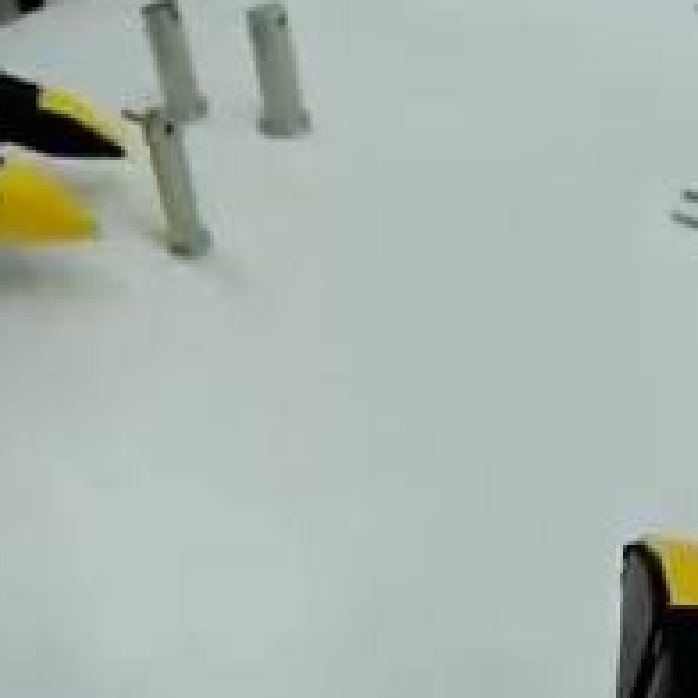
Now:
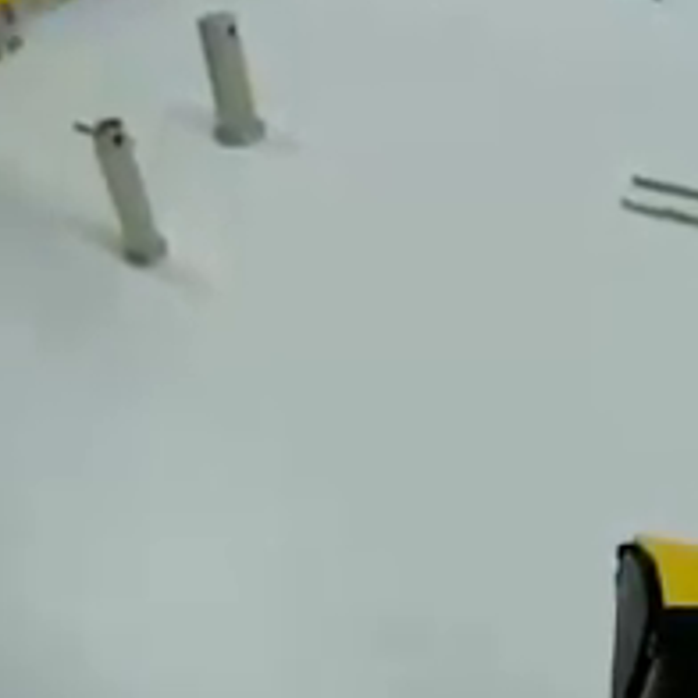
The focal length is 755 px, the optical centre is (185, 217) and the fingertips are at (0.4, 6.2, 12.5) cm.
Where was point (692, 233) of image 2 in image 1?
out of view
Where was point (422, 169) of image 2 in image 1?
[469, 171]
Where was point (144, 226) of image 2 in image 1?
[189, 218]
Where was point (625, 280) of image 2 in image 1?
[672, 295]
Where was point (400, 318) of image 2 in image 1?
[449, 325]
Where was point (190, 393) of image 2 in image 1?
[233, 394]
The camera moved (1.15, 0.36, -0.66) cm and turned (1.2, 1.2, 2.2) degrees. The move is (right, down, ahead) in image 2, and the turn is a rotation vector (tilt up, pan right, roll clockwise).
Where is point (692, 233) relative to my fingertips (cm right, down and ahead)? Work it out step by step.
Same point in image 1: out of view, so can't triangulate
Depth by eye ≈ 24.8 cm
Right of the camera ≈ 19.9 cm
Down from the camera ≈ 0.6 cm
Offset = (right, down, depth) − fingertips = (19.9, 0.6, 24.8) − (0.4, 6.2, 12.5) = (19.5, -5.6, 12.3) cm
Between the fingers? no
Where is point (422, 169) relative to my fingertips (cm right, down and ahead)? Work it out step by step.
Same point in image 1: (469, 171)
Lens distortion: too large to triangulate
Depth by eye ≈ 32.7 cm
Right of the camera ≈ 10.6 cm
Down from the camera ≈ -2.2 cm
Offset = (right, down, depth) − fingertips = (10.6, -2.2, 32.7) − (0.4, 6.2, 12.5) = (10.2, -8.4, 20.2) cm
Between the fingers? no
